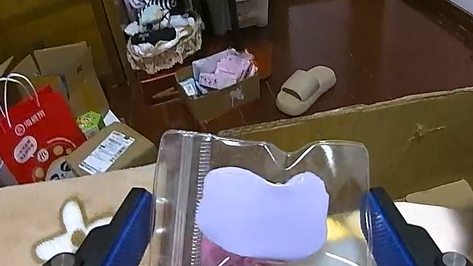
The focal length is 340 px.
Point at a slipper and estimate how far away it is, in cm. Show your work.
Location: (307, 88)
Edge pixels: (291, 75), (317, 101)
Span in the image = √((317 − 291)² + (101 − 75)²) = 37 px
Physical span ≈ 11.5 cm
Depth = focal length × physical span / span in the image = 340 × 11.5 / 37 = 105.7 cm
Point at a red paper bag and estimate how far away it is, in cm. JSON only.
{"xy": [35, 130], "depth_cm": 71.1}
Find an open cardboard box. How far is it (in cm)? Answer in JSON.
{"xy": [372, 130], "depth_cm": 21.2}
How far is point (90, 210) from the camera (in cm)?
28.3
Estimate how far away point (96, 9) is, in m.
1.051
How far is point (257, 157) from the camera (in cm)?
11.3
